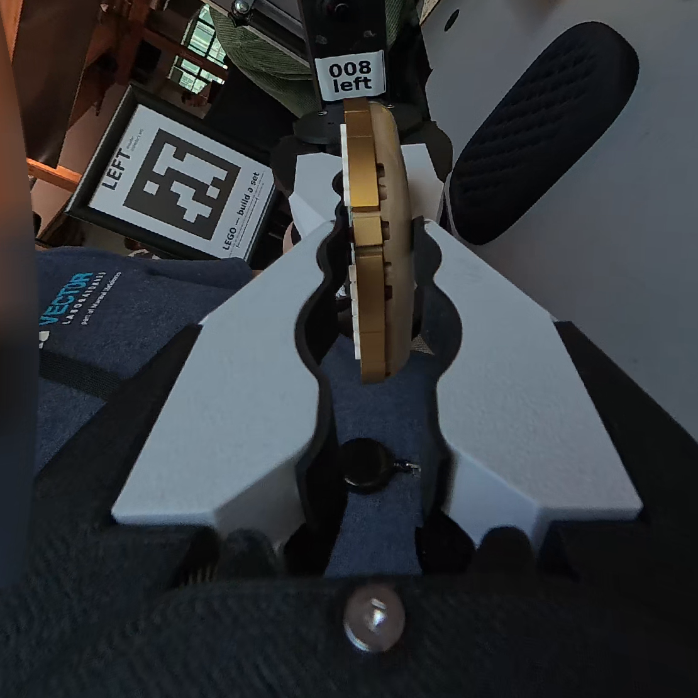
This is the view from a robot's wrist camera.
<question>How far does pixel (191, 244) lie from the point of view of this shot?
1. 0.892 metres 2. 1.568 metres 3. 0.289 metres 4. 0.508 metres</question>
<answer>1. 0.892 metres</answer>
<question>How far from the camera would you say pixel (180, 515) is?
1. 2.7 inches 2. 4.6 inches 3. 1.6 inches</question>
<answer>1. 2.7 inches</answer>
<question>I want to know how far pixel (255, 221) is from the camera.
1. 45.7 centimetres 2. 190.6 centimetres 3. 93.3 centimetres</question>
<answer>3. 93.3 centimetres</answer>
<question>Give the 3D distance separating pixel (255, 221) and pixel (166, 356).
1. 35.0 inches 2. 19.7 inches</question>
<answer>1. 35.0 inches</answer>
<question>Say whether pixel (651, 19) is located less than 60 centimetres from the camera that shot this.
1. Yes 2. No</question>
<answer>1. Yes</answer>
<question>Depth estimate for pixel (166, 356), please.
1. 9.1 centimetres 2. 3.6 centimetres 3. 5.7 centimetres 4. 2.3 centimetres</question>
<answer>1. 9.1 centimetres</answer>
